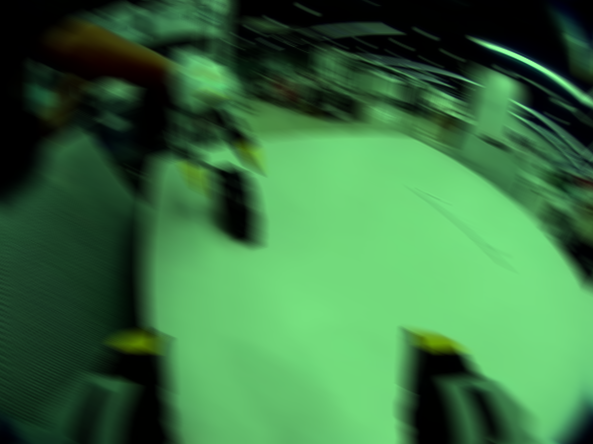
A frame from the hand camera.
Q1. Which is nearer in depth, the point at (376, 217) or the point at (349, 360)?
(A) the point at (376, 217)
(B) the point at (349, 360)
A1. (B) the point at (349, 360)

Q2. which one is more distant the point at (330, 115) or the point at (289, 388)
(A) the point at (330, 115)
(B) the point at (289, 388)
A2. (A) the point at (330, 115)

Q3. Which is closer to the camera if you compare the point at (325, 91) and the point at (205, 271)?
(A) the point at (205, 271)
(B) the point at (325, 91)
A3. (A) the point at (205, 271)

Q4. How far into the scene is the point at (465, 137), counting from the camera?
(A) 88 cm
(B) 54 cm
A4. (A) 88 cm

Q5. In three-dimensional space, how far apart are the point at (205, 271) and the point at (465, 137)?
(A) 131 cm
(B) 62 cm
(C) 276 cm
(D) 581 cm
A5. (A) 131 cm

